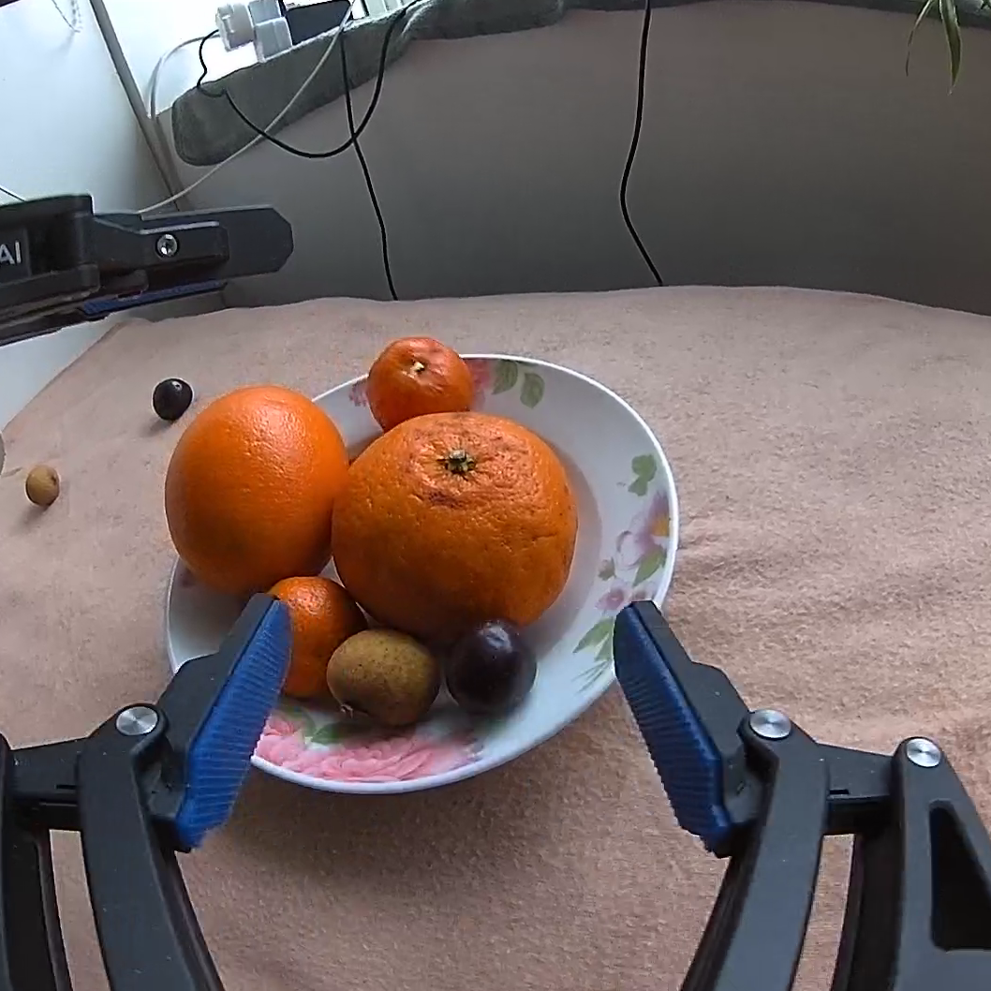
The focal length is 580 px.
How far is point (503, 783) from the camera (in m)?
0.14
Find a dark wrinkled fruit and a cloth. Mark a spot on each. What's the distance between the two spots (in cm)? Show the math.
Dark wrinkled fruit: at (488, 668), depth ~ 13.5 cm
Cloth: at (936, 528), depth ~ 15.2 cm
Difference across the image ~ 16.9 cm
Depth difference = 15.2 - 13.5 = 1.7 cm
Total distance = sqrt(difference across the image**2 + depth difference**2) = sqrt(16.9**2 + 1.7**2) = 17.0 cm
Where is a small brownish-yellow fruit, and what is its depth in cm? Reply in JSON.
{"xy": [40, 481], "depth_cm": 31.3}
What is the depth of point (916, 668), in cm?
12.2
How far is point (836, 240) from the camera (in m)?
0.34
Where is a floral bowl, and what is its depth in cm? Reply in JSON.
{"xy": [608, 448], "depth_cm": 19.3}
